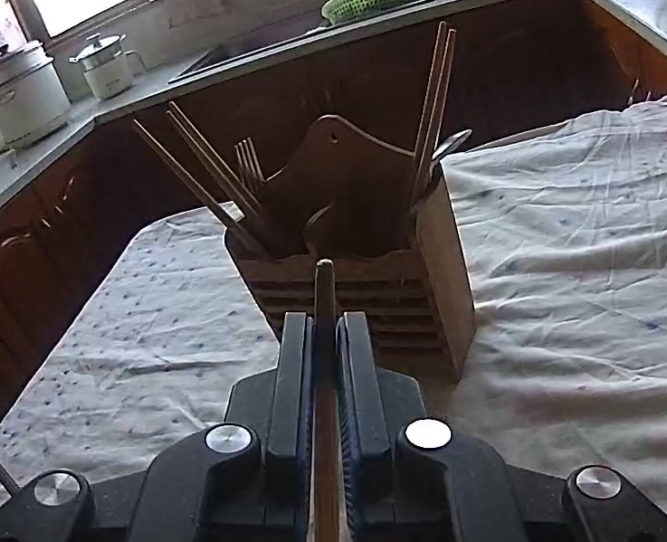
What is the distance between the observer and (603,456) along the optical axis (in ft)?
0.904

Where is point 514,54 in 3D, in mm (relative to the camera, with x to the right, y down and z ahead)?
(421, -483, 1161)

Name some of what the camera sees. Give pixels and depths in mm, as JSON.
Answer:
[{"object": "wooden utensil holder", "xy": [361, 270], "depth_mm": 333}, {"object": "wooden chopstick", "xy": [327, 505], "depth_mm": 111}]

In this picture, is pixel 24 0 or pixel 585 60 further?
pixel 24 0

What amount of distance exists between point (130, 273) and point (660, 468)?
0.596m

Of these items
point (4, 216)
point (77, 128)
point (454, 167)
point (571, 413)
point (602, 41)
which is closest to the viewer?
point (571, 413)

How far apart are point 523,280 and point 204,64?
4.584 ft

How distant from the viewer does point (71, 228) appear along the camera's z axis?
1398mm

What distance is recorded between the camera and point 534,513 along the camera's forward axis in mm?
71

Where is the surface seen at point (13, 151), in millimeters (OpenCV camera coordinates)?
(-979, -334, 1473)

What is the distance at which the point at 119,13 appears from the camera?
6.150ft

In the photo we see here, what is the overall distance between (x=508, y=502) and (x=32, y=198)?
1436 millimetres

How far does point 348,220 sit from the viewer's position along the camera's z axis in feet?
1.166

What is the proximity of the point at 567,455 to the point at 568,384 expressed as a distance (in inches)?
2.01

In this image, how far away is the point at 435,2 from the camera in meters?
1.166

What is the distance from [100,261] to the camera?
1.502m

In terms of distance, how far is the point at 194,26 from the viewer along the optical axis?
1.785 meters
